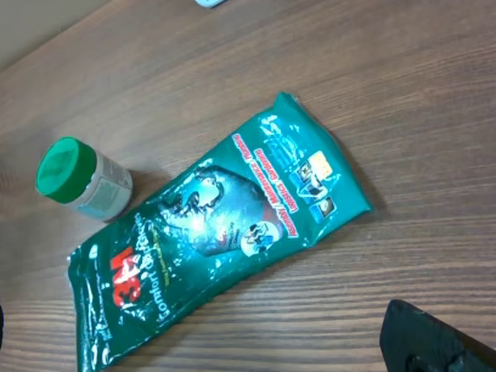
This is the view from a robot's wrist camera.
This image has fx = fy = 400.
**Question:** In a swap of the green lid and the green pouch, is the green pouch's trip across the image toward the right or left?
**Answer:** left

**Question:** Judging by the camera image, is 'the gripper is not to the right of the green pouch' false or true?
**Answer:** true

**Question:** Hooking the green lid and towing it leftward across the picture would take it which way, away from the centre or toward the centre?
**Answer:** away from the centre

